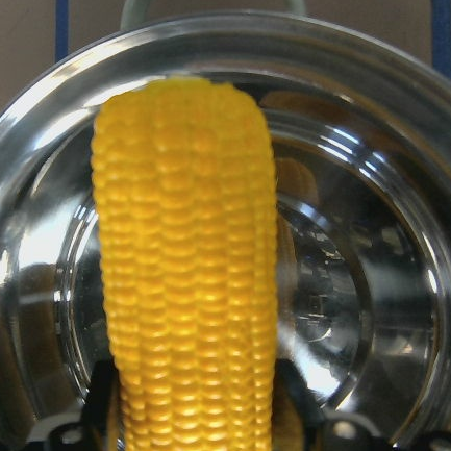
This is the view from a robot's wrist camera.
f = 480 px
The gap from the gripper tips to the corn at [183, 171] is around 7.7 centimeters.
